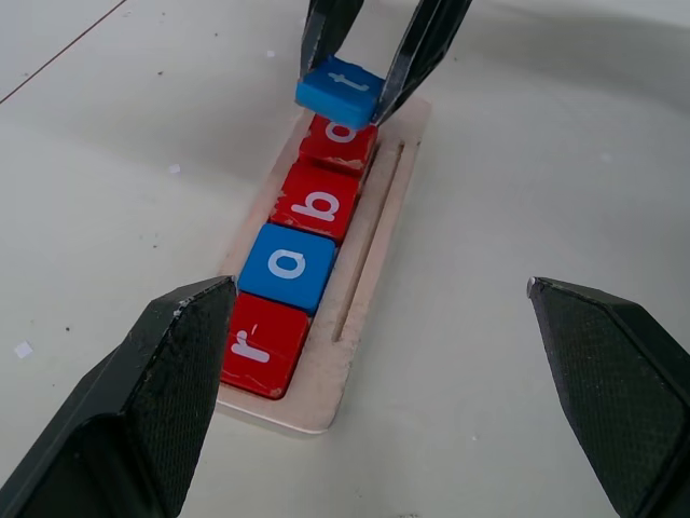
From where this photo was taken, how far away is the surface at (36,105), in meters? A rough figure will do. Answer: 0.21
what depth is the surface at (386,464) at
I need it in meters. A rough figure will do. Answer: 0.14
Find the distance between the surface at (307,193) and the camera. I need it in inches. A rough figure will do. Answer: 7
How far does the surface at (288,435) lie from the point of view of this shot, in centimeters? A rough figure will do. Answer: 14
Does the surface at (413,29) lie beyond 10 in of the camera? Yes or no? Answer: No
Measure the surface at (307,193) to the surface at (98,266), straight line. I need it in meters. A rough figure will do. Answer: 0.09
